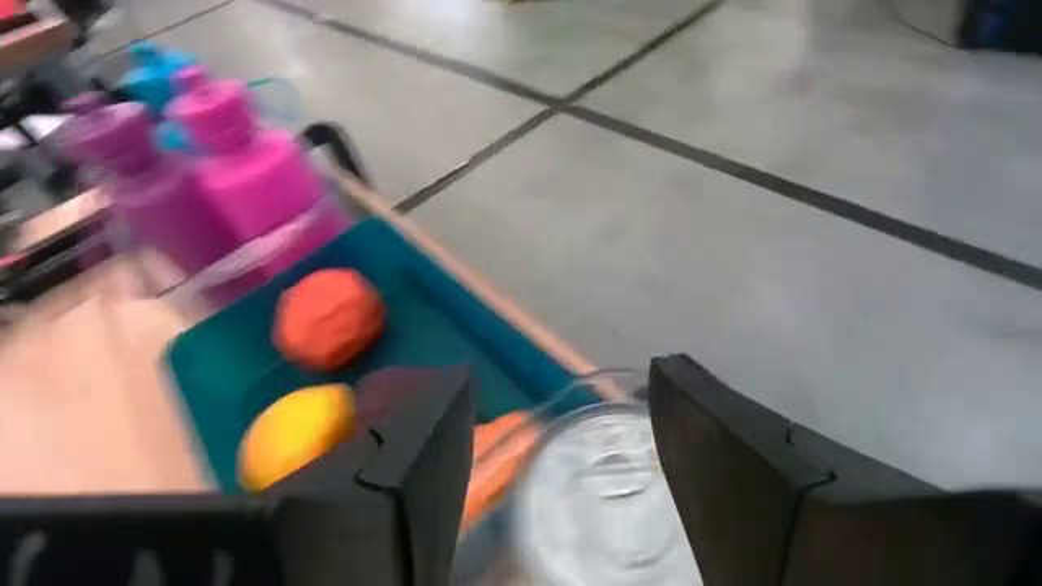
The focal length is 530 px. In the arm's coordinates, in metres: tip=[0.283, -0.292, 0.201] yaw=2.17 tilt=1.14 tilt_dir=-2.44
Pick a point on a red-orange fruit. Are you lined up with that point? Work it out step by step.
Red-orange fruit: at (329, 318)
Where the gripper would land if lowered vertically: (616, 574)
Offset right in the image ≈ -0.175 m
Offset up in the image ≈ 0.175 m
Image right, in the arm's axes = (cos(yaw), sin(yaw)) = (cos(2.17), sin(2.17)) = (-0.564, 0.826)
Image up, in the arm's axes = (-sin(yaw), cos(yaw)) = (-0.826, -0.564)
Move = offset right · image right + offset up · image up = -0.175 · (-0.564, 0.826) + 0.175 · (-0.826, -0.564) = (-0.046, -0.243) m
Goal = tip + move = (0.283, -0.292) + (-0.046, -0.243) = (0.237, -0.535) m
Distance to move = √((-0.046)² + (-0.243)²) = 0.247 m
Lined up (within 0.02 m)? 0.247 ≥ 0.02, so no
